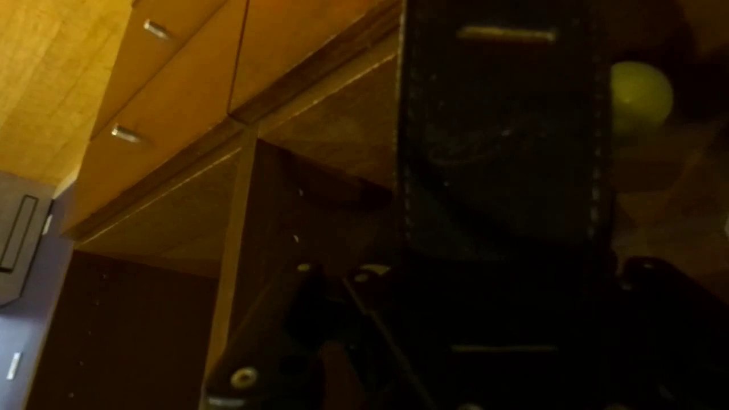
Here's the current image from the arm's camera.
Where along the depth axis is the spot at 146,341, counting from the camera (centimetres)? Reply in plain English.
The spot at 146,341 appears at a camera distance of 50.6 cm.

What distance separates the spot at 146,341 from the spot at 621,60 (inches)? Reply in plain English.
In the real scene, the spot at 146,341 and the spot at 621,60 are separated by 21.5 in, point to point.

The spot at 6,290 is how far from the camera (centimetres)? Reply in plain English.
The spot at 6,290 lies at roughly 279.0 cm from the camera.

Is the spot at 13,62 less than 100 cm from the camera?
No.

